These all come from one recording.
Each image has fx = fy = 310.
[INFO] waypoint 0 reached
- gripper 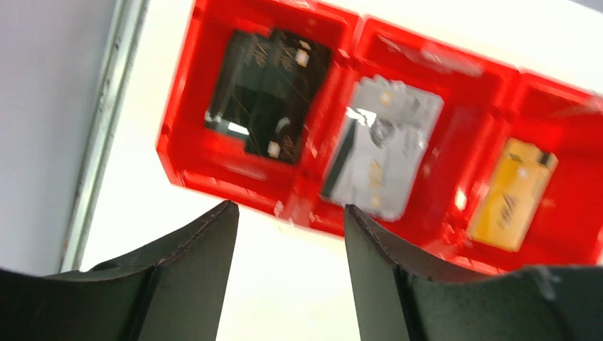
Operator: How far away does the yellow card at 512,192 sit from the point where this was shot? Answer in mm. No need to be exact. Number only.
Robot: 295
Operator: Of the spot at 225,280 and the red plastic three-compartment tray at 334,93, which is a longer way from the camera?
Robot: red plastic three-compartment tray at 334,93
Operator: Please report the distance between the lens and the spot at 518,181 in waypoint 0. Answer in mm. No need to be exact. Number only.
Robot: 293
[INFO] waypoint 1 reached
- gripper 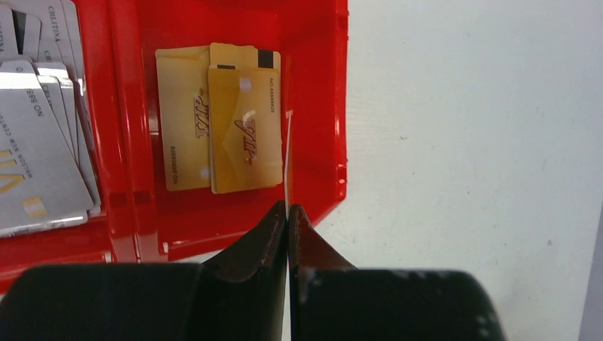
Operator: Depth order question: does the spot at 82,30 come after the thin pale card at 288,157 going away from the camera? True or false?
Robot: False.
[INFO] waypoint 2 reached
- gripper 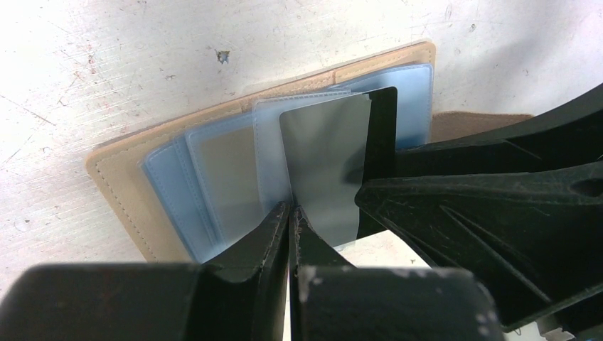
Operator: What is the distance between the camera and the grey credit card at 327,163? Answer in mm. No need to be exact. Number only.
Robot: 148
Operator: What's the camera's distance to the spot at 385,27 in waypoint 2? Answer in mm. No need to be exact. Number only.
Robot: 137
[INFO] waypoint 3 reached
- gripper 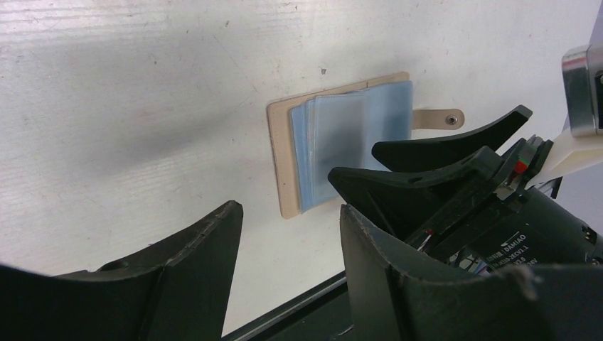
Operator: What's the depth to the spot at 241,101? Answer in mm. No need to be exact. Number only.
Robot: 222
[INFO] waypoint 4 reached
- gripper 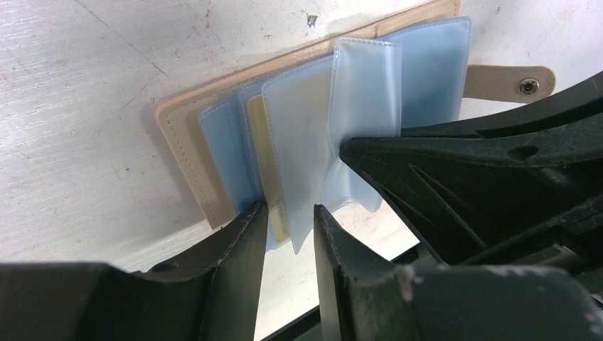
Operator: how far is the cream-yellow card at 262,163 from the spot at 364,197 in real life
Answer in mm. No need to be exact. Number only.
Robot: 77
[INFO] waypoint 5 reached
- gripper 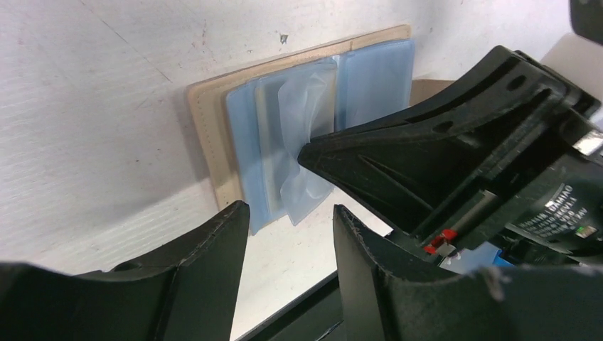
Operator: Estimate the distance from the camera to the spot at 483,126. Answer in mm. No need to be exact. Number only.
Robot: 140
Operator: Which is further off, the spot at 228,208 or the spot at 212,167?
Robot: spot at 212,167
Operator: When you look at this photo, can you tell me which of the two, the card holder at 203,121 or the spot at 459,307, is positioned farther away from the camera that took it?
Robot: card holder at 203,121
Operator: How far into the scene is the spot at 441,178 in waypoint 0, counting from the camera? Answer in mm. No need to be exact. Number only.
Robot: 266
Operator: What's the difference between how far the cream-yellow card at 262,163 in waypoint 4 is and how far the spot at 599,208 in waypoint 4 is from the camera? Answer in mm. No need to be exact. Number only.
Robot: 44
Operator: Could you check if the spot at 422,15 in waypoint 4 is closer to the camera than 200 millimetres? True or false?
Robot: True.
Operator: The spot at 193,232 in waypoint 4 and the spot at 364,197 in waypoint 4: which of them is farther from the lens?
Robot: spot at 364,197 in waypoint 4
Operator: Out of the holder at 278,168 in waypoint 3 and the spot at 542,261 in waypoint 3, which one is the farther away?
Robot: holder at 278,168 in waypoint 3
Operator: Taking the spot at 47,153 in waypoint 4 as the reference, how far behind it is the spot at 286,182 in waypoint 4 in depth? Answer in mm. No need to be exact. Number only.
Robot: 54
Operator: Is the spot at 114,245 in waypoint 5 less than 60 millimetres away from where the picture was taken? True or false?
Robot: False.
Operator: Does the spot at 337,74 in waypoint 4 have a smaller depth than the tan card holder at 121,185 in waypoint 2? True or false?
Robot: False.
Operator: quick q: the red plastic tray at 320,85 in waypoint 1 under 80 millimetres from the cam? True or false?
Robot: False.
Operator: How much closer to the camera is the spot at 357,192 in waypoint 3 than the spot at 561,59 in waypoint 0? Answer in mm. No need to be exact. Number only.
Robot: 64
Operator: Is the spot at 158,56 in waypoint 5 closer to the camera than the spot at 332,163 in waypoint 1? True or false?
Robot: True.
